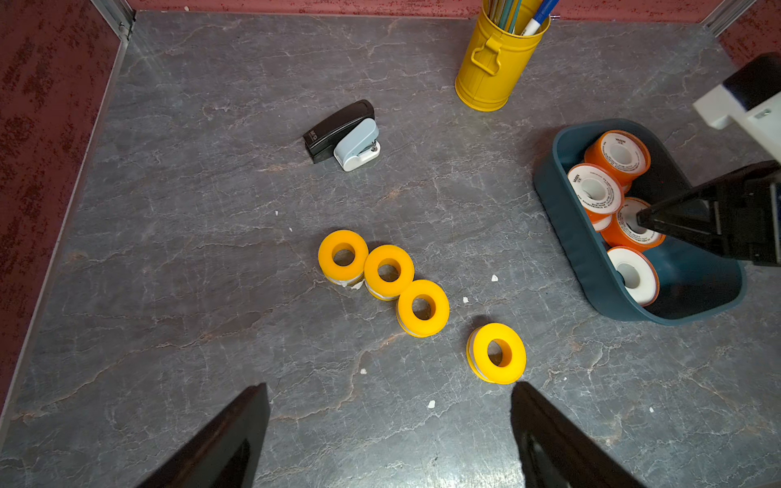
Q1. If the robot collected items in top-down order as shown in the photo, which of the yellow roll located at 505,373 or the orange sealing tape roll located at 619,153 would be collected later?
[A] the yellow roll
[B] the orange sealing tape roll
A1. A

Q2. If we cropped this photo down to only its right half, would the orange sealing tape roll located at 619,153 still be in it?
[A] no
[B] yes
A2. B

Q3. Reading the picture as a north-up map, is the yellow roll located at 505,373 further south than the orange sealing tape roll located at 619,153?
[A] no
[B] yes
A3. B

